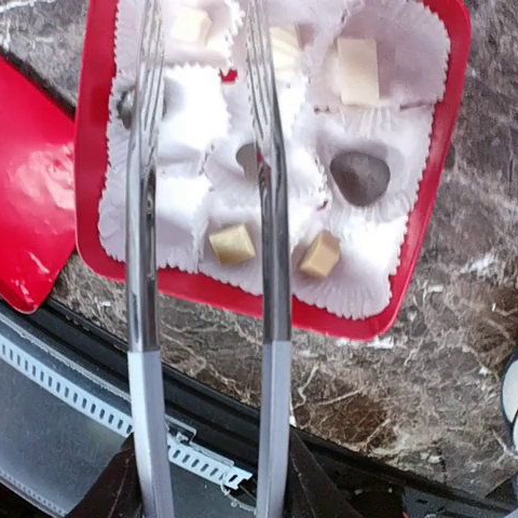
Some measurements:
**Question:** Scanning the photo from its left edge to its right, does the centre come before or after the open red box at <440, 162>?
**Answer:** before

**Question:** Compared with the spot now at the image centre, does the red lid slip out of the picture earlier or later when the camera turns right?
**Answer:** earlier

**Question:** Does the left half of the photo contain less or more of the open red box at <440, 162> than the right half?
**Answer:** less

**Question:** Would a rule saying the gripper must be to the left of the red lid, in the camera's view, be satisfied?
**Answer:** no

